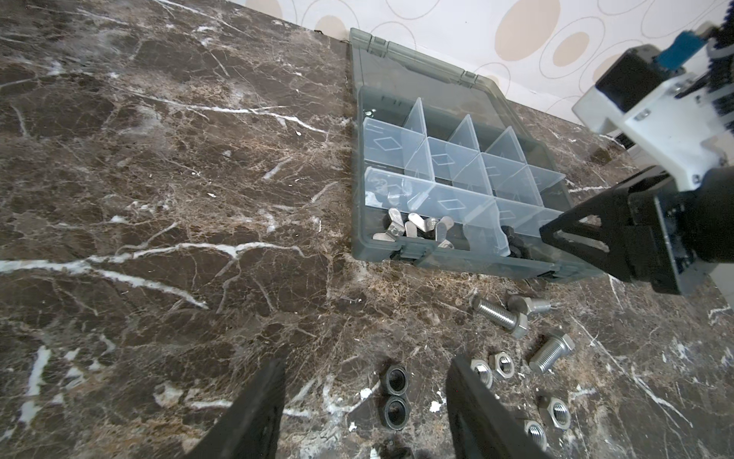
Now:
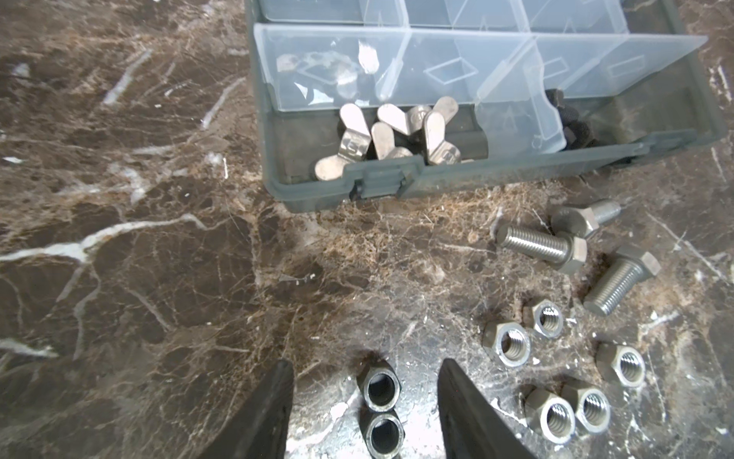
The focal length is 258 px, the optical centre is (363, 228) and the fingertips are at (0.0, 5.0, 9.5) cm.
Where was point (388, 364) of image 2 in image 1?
[401, 367]
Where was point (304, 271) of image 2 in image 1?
[355, 296]
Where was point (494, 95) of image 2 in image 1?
[474, 222]
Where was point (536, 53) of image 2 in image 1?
[495, 206]
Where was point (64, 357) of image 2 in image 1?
[211, 310]
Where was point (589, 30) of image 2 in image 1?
[526, 200]
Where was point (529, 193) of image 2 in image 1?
[494, 284]
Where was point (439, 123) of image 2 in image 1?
[443, 228]
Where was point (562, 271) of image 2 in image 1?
[514, 337]
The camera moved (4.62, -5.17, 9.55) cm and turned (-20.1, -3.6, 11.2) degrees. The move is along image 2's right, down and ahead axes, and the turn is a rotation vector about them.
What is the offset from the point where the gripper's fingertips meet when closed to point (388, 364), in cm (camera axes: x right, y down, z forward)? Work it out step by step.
Same point in image 1: (401, 367)
Lens distortion: small
Corrected for the turn = (401, 367) rotated by (20.1, 3.6, -11.2) degrees = (428, 257)
Parallax in y = 257 - 364 = -107 px
Pixels from centre = 257 - 228 = 29 px
Depth = (focal length * move down - pixels from centre * move ahead) / parallax = (258 * (-5.17) - 29 * 9.55) / (-107) = (-1333.86 - 276.95) / (-107) = -1610.81 / (-107) = 15.1 cm
Right of the camera ~ 1.4 cm
Down from the camera ~ 7.4 cm
Offset = (right, down, depth) - fingertips = (1.4, 7.4, 15.1) - (0.0, 5.0, 9.5) = (1.4, 2.4, 5.6) cm
Between the fingers? no
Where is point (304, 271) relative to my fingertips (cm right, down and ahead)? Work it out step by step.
Same point in image 1: (355, 296)
Lens distortion: small
Corrected for the turn = (355, 296) rotated by (20.1, 3.6, -11.2) degrees = (376, 203)
Parallax in x = 376 - 304 = 72 px
Pixels from centre = 376 - 363 = 13 px
Depth = (focal length * move right - pixels from centre * move ahead) / parallax = (258 * 4.62 - 13 * 9.55) / 72 = (1191.96 - 124.15) / 72 = 1067.81 / 72 = 14.8 cm
Right of the camera ~ -3.4 cm
Down from the camera ~ 2.3 cm
Offset = (right, down, depth) - fingertips = (-3.4, 2.3, 14.8) - (0.0, 5.0, 9.5) = (-3.4, -2.7, 5.3) cm
Between the fingers? no
